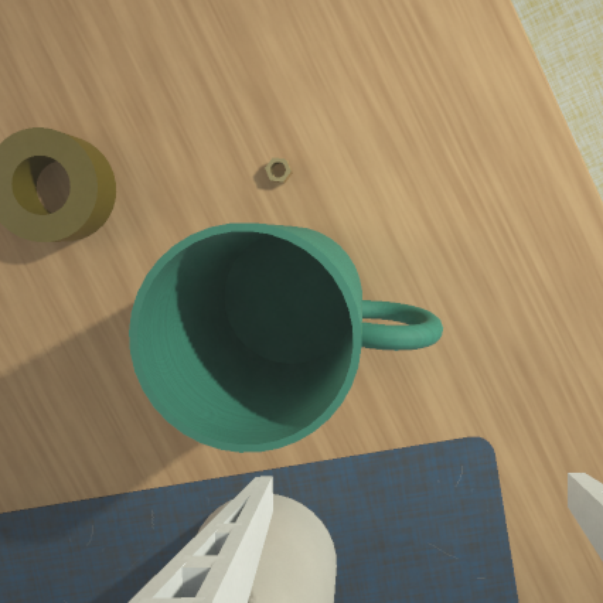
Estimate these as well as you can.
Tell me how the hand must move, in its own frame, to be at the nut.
left: 0.067m, up: 0.105m and forward: 0.145m
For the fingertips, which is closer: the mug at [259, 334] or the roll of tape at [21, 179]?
the mug
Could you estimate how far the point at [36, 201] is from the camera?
0.266m
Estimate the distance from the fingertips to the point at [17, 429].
0.274m
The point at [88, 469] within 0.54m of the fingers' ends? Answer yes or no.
yes
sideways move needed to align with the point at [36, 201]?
left: 0.203m
